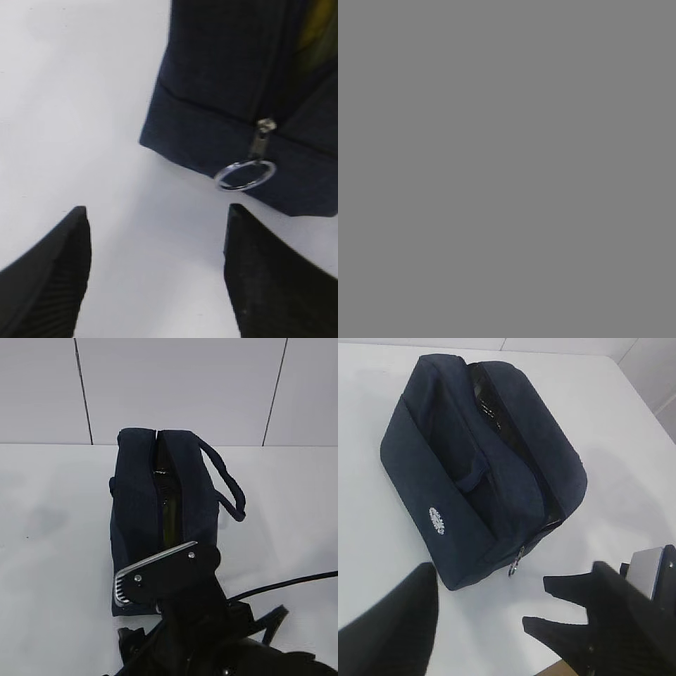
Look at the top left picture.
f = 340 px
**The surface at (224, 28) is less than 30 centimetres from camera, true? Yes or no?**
Yes

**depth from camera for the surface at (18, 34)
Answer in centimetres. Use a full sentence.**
From the lens, the surface at (18, 34) is about 31.7 centimetres away.

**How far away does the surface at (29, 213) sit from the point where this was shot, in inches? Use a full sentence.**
The surface at (29, 213) lies at roughly 9.6 inches from the camera.

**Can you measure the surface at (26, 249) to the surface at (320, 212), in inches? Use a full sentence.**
Going straight from the surface at (26, 249) to the surface at (320, 212) covers 7.4 inches.

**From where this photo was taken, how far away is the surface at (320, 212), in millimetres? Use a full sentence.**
Along the camera's viewing axis, the surface at (320, 212) is 196 millimetres out.

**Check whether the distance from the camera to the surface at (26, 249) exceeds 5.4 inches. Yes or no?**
Yes

